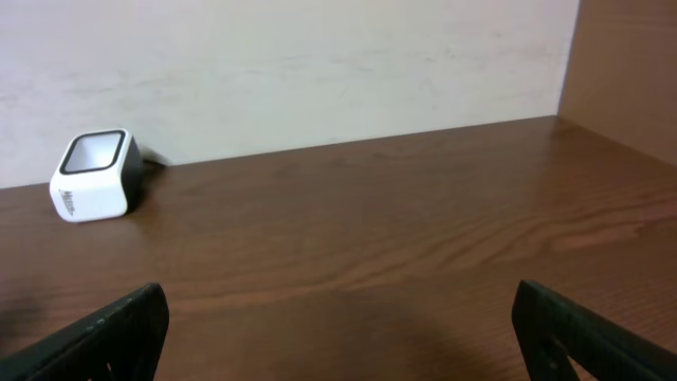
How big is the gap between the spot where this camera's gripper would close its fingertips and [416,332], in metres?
0.204

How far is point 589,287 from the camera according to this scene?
0.972 ft

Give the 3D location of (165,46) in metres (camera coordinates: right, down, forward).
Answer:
(-0.252, -0.212, 0.504)

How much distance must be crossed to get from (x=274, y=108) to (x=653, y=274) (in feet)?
1.693

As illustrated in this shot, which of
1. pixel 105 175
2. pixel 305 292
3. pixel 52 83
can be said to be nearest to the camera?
pixel 305 292

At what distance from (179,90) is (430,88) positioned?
0.417 m

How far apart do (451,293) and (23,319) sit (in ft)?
1.300

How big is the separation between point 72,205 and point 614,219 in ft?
2.122

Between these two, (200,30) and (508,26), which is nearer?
(200,30)

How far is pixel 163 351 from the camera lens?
275 millimetres

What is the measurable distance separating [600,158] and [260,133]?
1.731 ft

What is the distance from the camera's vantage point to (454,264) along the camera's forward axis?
334mm

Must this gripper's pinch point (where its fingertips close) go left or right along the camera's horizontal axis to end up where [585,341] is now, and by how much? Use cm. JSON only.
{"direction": "right", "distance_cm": 4.8}

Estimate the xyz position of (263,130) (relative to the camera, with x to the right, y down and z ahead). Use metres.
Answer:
(-0.123, -0.100, 0.589)

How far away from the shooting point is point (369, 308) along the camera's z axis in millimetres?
296

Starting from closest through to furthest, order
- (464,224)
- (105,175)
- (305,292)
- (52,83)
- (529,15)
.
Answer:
(305,292) → (464,224) → (105,175) → (52,83) → (529,15)

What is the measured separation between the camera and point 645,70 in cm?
49.1

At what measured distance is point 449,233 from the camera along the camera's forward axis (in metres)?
0.376

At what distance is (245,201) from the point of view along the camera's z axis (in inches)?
18.43

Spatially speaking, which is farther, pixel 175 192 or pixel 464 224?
pixel 175 192

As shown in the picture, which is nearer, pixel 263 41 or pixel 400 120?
pixel 263 41

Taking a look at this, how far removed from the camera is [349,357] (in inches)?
10.17

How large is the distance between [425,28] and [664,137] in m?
0.375

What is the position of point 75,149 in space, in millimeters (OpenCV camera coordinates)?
(-362, -55, 473)

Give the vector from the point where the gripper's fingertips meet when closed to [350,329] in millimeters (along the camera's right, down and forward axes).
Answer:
(13, 80, 185)

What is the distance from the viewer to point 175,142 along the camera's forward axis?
57.3 cm

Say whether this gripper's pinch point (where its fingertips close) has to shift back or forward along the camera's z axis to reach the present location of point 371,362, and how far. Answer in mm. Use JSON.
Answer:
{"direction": "forward", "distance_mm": 159}
